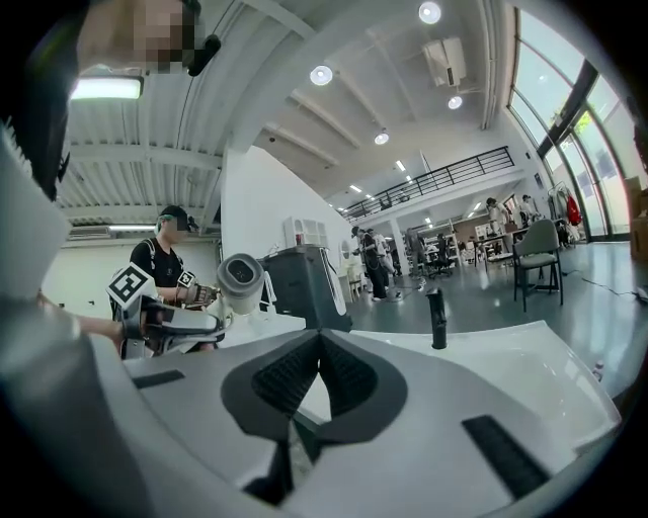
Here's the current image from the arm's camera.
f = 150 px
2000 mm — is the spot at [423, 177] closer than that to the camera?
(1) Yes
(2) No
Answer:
2
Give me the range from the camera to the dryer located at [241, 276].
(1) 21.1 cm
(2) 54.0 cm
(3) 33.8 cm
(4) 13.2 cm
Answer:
1
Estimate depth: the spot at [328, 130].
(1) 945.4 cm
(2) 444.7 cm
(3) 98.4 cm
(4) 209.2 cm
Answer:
2
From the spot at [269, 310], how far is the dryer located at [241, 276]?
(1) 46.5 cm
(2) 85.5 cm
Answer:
2
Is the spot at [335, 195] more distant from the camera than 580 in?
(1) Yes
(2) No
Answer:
2
